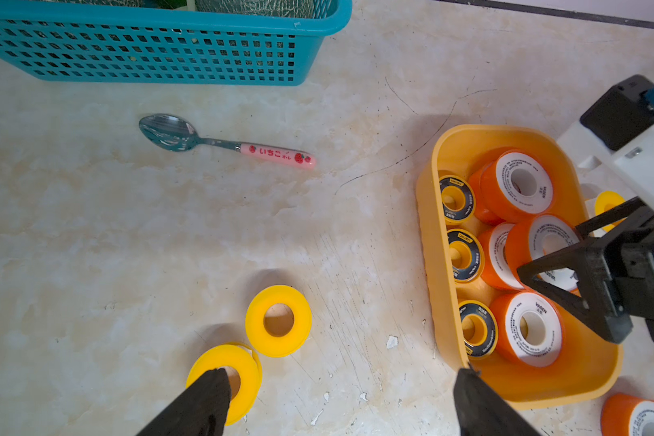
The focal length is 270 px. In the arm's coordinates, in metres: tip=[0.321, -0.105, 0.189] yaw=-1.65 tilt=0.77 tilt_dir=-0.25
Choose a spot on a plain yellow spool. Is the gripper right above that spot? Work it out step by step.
Plain yellow spool: pixel (276, 346)
Spot straight below the gripper: (306, 343)
Error right in the image ≈ -0.027 m
Error up in the image ≈ 0.000 m
Image right, in the arm's axes = (cos(yaw), sin(yaw)) = (cos(-1.65), sin(-1.65)) = (-0.079, -0.997)
Image up, in the arm's axes = (-sin(yaw), cos(yaw)) = (0.997, -0.079)
Move = error right × image right + error up × image up = -0.027 × (-0.079, -0.997) + 0.000 × (0.997, -0.079) = (0.002, 0.027) m
Target = tip + move = (0.321, -0.105) + (0.002, 0.027) = (0.323, -0.078) m
Length of the move = √(0.002² + 0.027²) = 0.027 m
Lined up (within 0.02 m)? 0.027 ≥ 0.02, so no
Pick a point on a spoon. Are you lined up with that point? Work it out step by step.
Spoon: pixel (168, 130)
Spot straight below the gripper: (306, 343)
Error right in the image ≈ -0.143 m
Error up in the image ≈ 0.189 m
Image right, in the arm's axes = (cos(yaw), sin(yaw)) = (cos(-1.65), sin(-1.65)) = (-0.079, -0.997)
Image up, in the arm's axes = (-sin(yaw), cos(yaw)) = (0.997, -0.079)
Move = error right × image right + error up × image up = -0.143 × (-0.079, -0.997) + 0.189 × (0.997, -0.079) = (0.200, 0.128) m
Target = tip + move = (0.321, -0.105) + (0.200, 0.128) = (0.521, 0.023) m
Length of the move = √(0.200² + 0.128²) = 0.237 m
Lined up (within 0.02 m)? 0.237 ≥ 0.02, so no
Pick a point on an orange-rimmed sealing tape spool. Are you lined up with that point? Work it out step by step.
Orange-rimmed sealing tape spool: pixel (643, 433)
Spot straight below the gripper: (306, 343)
Error right in the image ≈ 0.336 m
Error up in the image ≈ -0.085 m
Image right, in the arm's axes = (cos(yaw), sin(yaw)) = (cos(-1.65), sin(-1.65)) = (-0.079, -0.997)
Image up, in the arm's axes = (-sin(yaw), cos(yaw)) = (0.997, -0.079)
Move = error right × image right + error up × image up = 0.336 × (-0.079, -0.997) + (-0.085) × (0.997, -0.079) = (-0.111, -0.328) m
Target = tip + move = (0.321, -0.105) + (-0.111, -0.328) = (0.210, -0.433) m
Length of the move = √((-0.111)² + (-0.328)²) = 0.346 m
Lined up (within 0.02 m)? 0.346 ≥ 0.02, so no
